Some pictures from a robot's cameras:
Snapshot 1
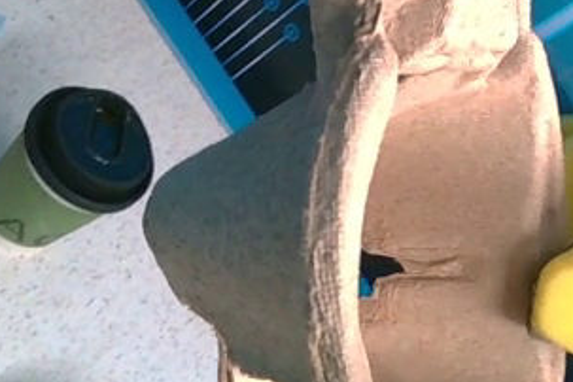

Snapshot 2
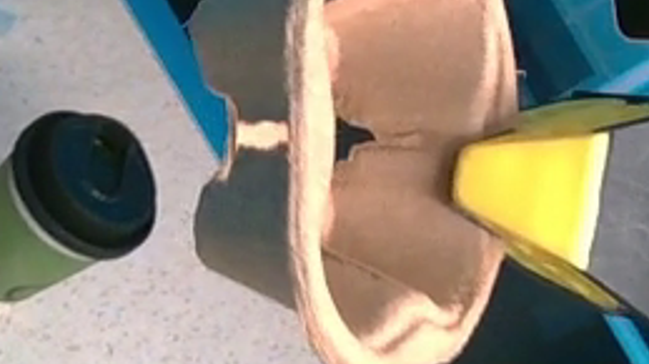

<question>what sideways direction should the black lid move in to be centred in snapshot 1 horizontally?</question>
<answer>right</answer>
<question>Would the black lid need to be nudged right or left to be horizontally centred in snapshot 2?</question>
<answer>right</answer>
